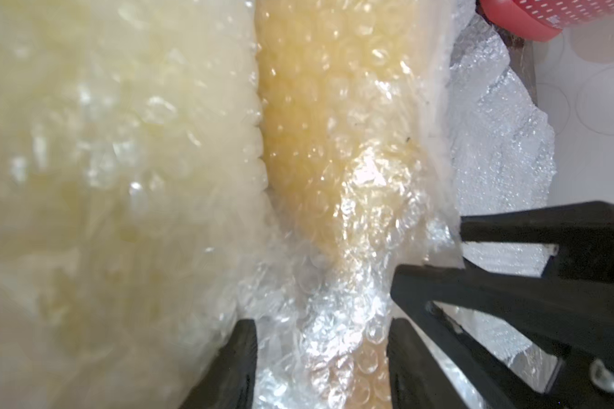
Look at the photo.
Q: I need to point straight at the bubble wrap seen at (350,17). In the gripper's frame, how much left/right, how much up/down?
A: right: 0.4in; up: 3.2in
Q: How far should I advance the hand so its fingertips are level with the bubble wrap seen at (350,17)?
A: 1.7in
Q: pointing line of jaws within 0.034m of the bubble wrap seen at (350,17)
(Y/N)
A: N
